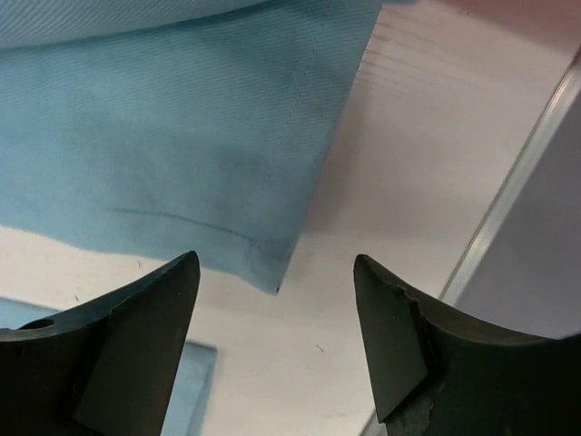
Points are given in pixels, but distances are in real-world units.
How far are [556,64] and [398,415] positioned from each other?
0.151 metres

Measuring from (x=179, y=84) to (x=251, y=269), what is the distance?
0.096m

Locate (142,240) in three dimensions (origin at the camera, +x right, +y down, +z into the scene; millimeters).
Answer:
(-76, 9, 182)

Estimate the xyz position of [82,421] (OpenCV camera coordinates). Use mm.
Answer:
(-42, 40, 71)

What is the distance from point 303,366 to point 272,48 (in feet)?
0.592

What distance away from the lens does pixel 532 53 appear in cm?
14.3

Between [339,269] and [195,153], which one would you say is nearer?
[195,153]

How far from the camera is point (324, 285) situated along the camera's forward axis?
0.640 ft

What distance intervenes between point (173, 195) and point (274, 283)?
0.070 metres

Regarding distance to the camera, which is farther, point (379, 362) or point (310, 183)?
point (310, 183)

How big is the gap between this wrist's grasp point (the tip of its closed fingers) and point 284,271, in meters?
0.042

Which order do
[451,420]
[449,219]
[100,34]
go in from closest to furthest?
[451,420] → [100,34] → [449,219]

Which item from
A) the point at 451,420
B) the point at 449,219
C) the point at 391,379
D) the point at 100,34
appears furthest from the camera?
the point at 449,219

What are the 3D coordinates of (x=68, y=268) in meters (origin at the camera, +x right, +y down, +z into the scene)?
(-0.120, 0.024, 0.190)

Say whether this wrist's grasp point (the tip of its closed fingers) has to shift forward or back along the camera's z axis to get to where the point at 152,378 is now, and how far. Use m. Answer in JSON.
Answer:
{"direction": "back", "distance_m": 0.050}

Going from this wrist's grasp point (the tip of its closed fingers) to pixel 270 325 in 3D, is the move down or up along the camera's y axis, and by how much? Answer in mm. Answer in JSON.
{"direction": "down", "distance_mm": 43}

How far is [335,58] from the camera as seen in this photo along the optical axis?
14.3 cm

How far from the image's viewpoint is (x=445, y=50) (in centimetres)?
14.2

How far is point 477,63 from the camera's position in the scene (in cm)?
14.4

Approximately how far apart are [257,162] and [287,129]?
20 millimetres

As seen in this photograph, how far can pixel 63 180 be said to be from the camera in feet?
0.545

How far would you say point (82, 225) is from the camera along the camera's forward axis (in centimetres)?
17.8

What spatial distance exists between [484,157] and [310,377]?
0.164 metres

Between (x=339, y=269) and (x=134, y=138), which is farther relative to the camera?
(x=339, y=269)

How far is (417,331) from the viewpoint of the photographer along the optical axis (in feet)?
0.254

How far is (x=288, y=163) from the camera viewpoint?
0.163 metres

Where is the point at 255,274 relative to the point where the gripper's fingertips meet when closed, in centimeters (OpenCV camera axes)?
(-1.3, 1.1, 4.2)
